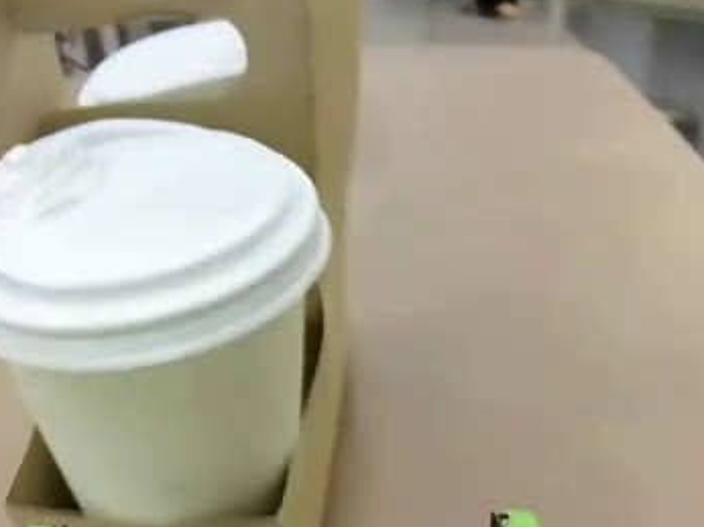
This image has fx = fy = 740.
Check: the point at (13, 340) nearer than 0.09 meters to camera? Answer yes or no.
No
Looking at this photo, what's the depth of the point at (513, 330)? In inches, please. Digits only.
15.3
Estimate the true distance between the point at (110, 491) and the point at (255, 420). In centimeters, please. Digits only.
4.4
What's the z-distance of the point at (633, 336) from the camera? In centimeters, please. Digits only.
38.1
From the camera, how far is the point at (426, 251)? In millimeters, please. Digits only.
451
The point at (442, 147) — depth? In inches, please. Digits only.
22.5
